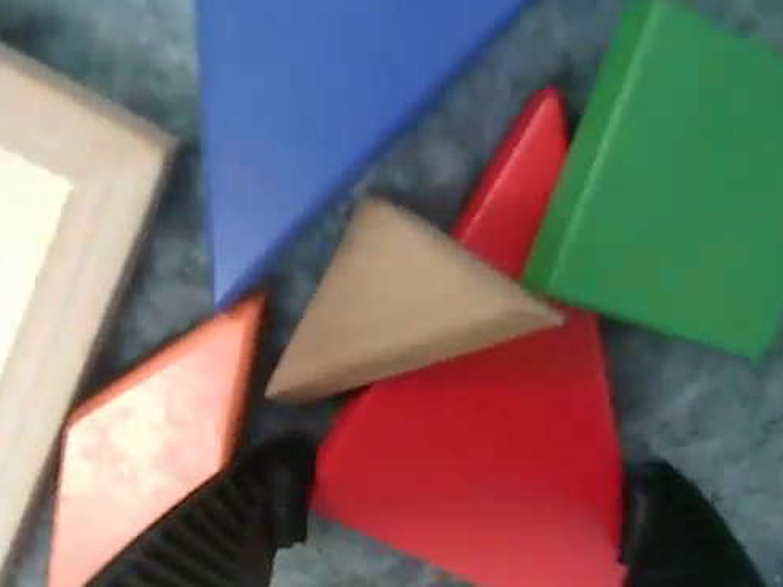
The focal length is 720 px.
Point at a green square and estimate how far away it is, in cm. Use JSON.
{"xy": [694, 177], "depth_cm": 8.7}
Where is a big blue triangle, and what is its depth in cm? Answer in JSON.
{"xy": [337, 91], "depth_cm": 8.7}
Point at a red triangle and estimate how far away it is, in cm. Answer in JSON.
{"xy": [479, 472], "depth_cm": 10.9}
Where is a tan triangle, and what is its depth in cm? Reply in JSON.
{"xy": [399, 303], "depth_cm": 8.7}
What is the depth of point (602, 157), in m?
0.084
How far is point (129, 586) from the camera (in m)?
0.088
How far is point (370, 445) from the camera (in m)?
0.108
